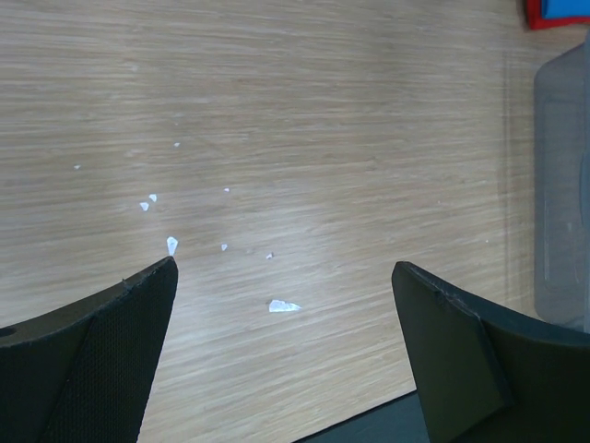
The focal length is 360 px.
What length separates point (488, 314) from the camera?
0.09 metres

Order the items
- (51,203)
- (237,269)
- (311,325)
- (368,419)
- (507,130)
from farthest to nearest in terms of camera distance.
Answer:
(507,130)
(368,419)
(311,325)
(237,269)
(51,203)

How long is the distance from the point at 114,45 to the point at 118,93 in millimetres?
40

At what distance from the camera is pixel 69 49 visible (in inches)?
11.31

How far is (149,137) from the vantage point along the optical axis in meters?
0.31

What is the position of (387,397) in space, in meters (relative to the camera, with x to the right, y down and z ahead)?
(0.108, 0.204, 0.423)

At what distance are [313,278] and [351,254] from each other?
52 millimetres

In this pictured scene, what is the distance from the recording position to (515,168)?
1.677 feet

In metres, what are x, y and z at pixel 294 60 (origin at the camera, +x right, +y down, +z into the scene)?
(-0.001, -0.166, 0.368)

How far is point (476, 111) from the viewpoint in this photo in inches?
18.79

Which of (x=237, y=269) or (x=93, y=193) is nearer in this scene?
(x=93, y=193)

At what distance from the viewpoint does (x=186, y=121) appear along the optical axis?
0.33 metres

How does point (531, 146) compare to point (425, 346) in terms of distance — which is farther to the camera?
point (531, 146)

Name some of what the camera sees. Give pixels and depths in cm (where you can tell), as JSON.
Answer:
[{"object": "red folded t-shirt", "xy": [558, 23], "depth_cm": 50.4}, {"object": "blue folded t-shirt", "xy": [567, 7]}]

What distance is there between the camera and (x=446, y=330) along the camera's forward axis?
10.1 centimetres

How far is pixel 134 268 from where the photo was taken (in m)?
0.31

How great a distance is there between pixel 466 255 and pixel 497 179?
11.8 cm

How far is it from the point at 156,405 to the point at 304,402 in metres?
0.15
